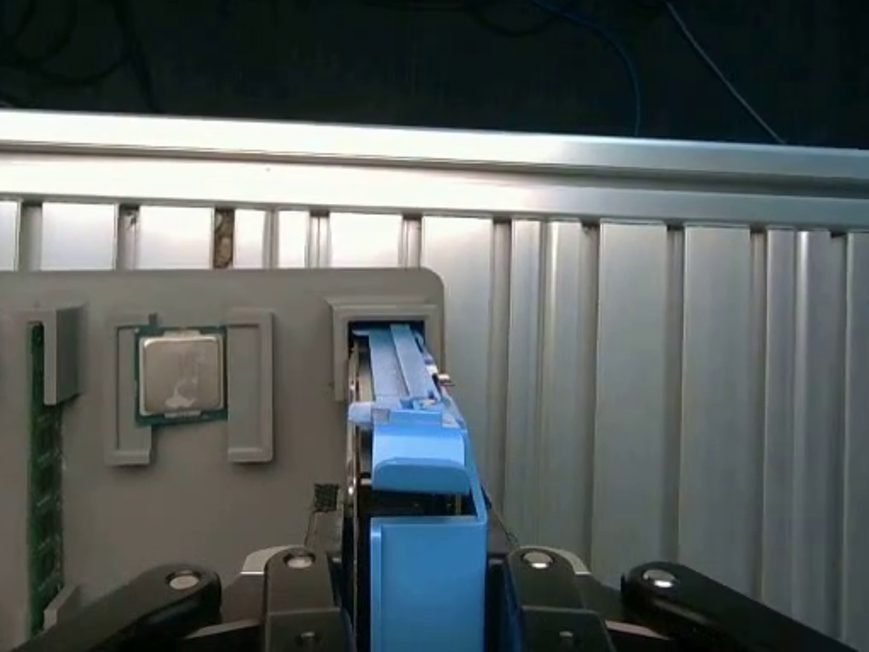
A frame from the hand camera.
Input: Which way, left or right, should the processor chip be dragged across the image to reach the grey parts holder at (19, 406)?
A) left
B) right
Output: A
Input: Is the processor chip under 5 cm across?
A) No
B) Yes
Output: B
